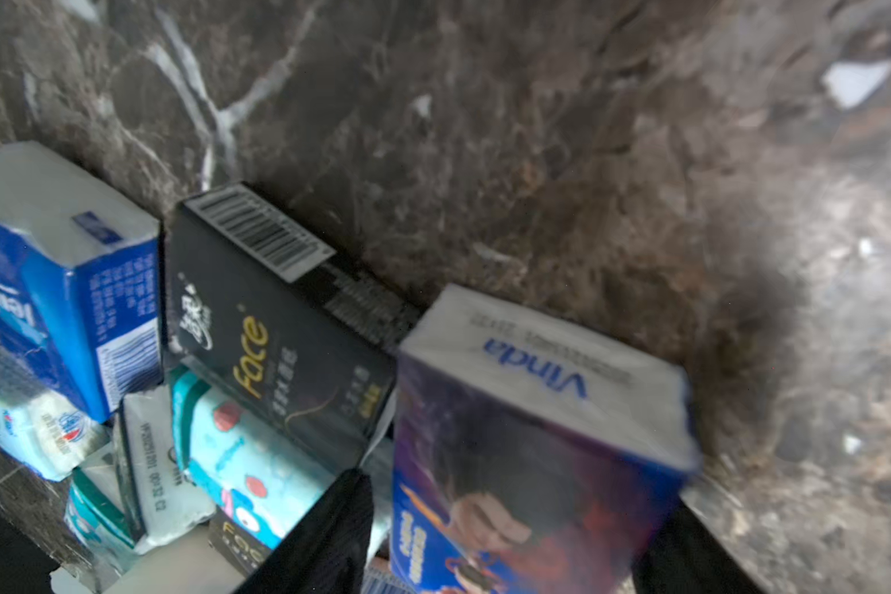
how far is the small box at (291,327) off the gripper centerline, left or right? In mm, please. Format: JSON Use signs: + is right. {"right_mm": -46}
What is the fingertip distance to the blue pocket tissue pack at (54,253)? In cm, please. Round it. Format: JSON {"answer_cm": 13}
